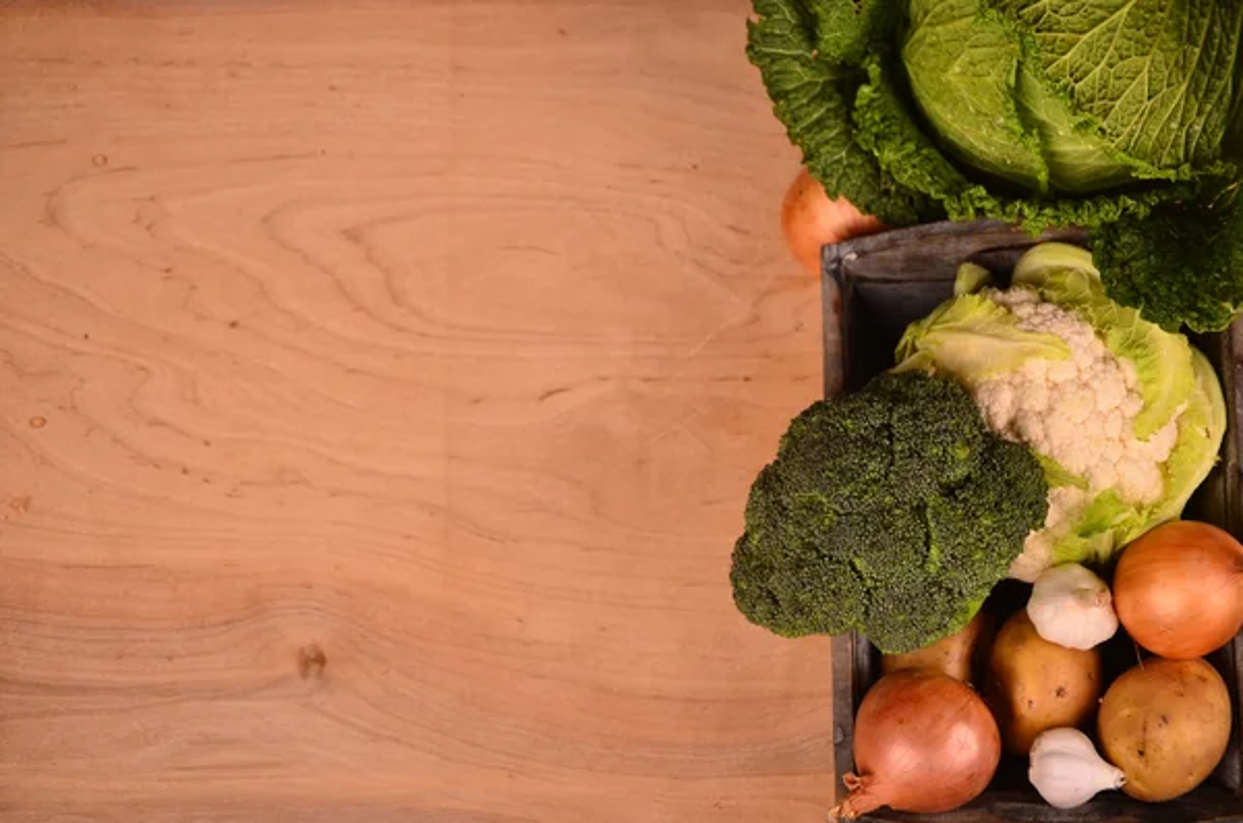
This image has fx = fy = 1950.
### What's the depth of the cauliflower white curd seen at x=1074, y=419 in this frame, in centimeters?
I'd say 107.2 cm.

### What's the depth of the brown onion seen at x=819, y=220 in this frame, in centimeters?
I'd say 116.7 cm.

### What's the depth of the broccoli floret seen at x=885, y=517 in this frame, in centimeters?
I'd say 104.5 cm.

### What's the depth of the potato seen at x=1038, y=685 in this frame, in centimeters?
I'd say 107.0 cm.

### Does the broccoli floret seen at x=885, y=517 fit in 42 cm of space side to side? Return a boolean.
True

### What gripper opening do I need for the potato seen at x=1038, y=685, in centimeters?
Approximately 6.5 cm.

